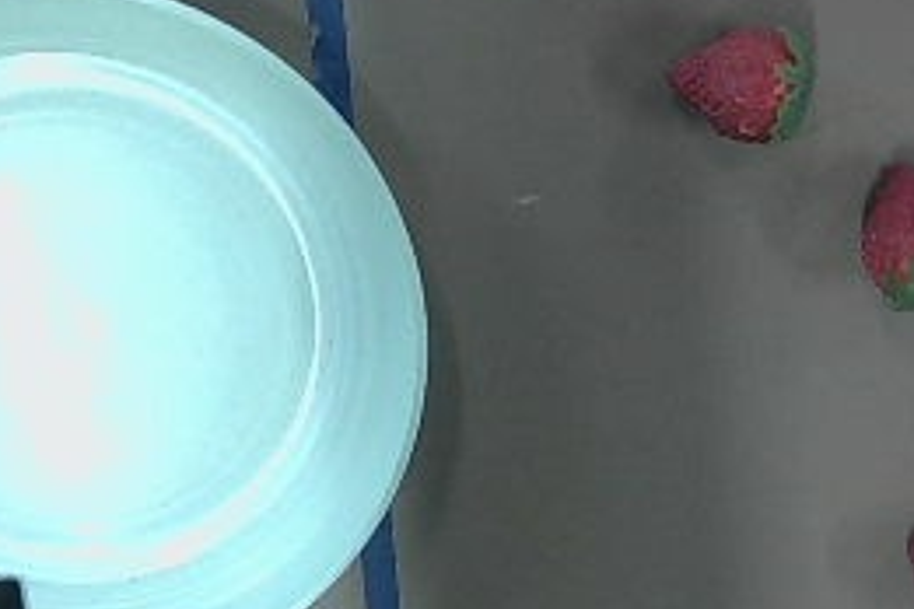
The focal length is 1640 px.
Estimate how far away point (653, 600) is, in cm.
48.4
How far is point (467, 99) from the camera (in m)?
0.45
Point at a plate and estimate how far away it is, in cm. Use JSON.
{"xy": [47, 299], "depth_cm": 45.0}
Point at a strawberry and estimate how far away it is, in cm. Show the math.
Position in the image: (747, 78)
Edge pixels: (670, 85), (810, 85)
Apparent size = 810 - 670 = 140 px
Physical size ≈ 3.7 cm
Distance from the camera = focal length × physical size / apparent size = 1640 × 3.7 / 140 = 43.3 cm
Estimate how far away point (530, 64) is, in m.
0.45
